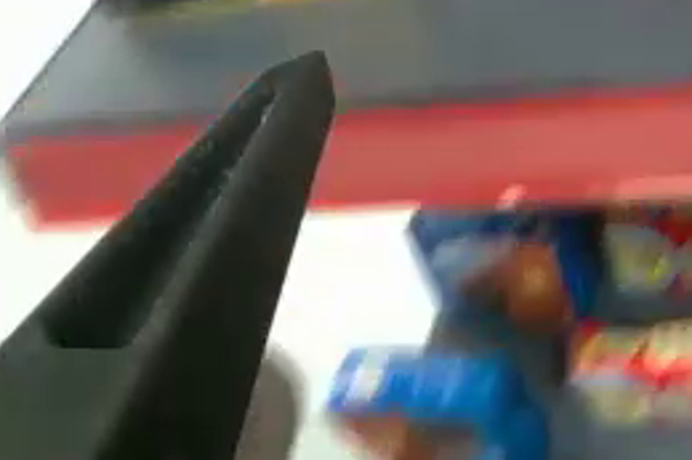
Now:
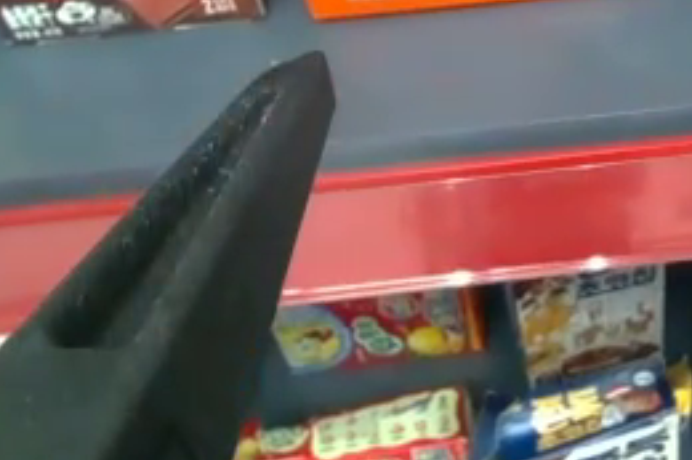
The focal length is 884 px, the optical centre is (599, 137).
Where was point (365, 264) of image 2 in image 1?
out of view
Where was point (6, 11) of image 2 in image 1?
out of view
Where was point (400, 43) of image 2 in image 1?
out of view
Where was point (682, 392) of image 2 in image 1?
out of view
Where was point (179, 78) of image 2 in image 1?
[581, 2]
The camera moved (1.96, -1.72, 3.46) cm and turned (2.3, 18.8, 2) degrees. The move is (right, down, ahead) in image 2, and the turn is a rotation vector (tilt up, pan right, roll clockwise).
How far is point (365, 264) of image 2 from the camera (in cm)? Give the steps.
Match in image 1: out of view, so can't triangulate
Depth by eye ≈ 27.3 cm
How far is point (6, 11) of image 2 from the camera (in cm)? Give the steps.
Match in image 1: out of view, so can't triangulate
Depth by eye ≈ 29.4 cm
